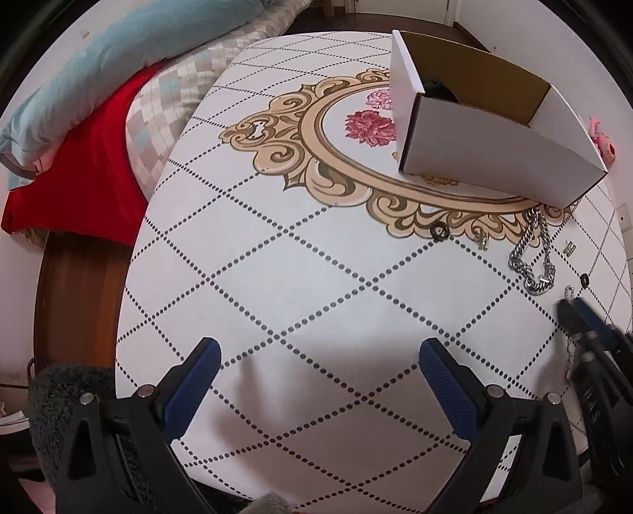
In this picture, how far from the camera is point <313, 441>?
~11.5cm

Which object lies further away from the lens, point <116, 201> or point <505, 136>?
point <116, 201>

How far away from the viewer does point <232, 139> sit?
~19.4cm

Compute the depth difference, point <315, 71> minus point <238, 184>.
~4.3cm

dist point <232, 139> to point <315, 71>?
~13.2cm

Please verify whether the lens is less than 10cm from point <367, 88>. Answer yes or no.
no

